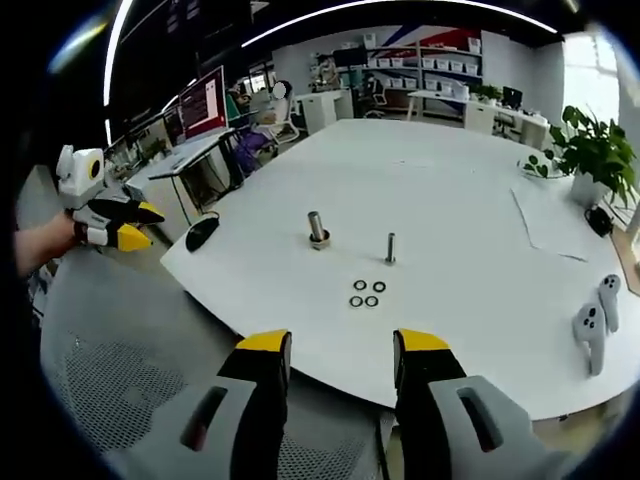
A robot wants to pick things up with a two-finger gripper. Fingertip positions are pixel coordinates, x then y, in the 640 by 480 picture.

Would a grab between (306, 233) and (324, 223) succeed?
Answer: Yes

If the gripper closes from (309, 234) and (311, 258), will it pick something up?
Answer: No

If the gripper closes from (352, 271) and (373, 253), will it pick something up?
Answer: No

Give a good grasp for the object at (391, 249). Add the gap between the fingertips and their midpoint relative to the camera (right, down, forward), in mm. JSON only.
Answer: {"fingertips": [[374, 249], [407, 250]], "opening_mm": 50, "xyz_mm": [85, 16, 310]}

